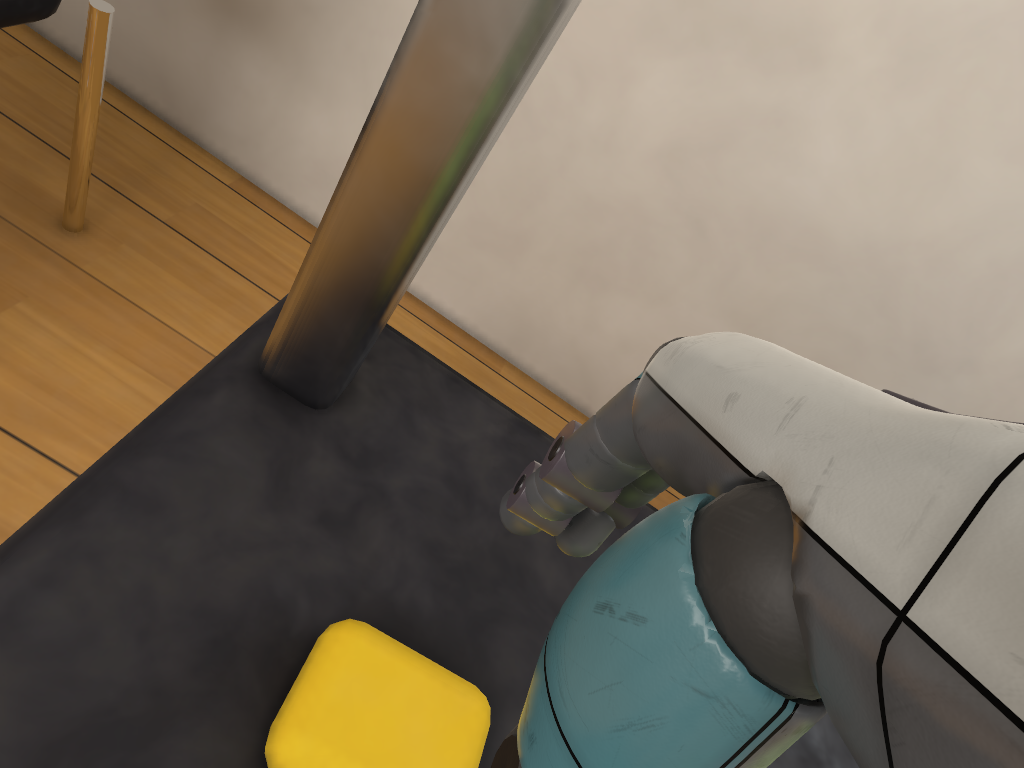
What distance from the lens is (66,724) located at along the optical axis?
0.806 ft

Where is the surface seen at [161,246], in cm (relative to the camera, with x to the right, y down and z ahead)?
(-77.0, -30.2, 146.0)

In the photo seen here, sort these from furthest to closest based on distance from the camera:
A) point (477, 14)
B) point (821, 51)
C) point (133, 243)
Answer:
point (133, 243)
point (821, 51)
point (477, 14)

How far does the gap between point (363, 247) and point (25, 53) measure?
1.846 meters

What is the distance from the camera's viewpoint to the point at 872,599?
0.073m

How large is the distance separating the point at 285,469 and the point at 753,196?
4.313 ft

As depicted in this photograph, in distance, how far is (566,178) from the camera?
1508 mm

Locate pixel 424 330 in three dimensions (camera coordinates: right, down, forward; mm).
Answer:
(-230, -141, 1749)

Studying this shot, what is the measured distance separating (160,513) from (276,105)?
1.539 meters

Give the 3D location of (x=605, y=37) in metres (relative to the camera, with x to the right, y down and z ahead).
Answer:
(0.186, -0.688, 1.321)

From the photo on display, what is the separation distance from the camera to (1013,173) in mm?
1262

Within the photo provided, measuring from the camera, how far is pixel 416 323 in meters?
1.749

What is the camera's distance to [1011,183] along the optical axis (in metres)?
1.273

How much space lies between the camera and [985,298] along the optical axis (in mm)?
1407

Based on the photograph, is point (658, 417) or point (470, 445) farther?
point (470, 445)

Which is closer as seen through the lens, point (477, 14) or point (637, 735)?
point (637, 735)

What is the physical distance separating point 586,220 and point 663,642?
1.527 m

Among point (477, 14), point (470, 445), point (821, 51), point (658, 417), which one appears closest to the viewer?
point (658, 417)

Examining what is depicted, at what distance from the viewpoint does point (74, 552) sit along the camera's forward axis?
0.922 feet

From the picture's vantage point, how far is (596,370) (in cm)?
178.9

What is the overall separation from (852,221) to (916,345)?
0.345 metres

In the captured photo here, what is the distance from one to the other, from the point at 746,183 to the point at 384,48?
32.88 inches
